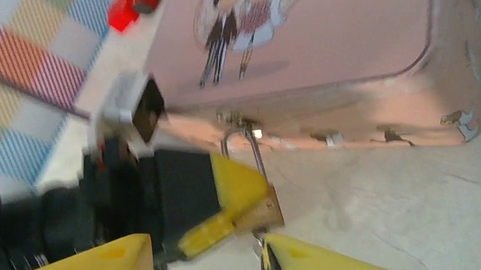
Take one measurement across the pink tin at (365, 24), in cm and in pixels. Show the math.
True span: about 24.7 cm
Opposite edges: (160, 24), (478, 24)
Apparent span = 478 - 160 = 318 px
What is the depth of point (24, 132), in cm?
70.9
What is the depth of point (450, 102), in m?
0.17
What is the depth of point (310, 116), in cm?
21.3
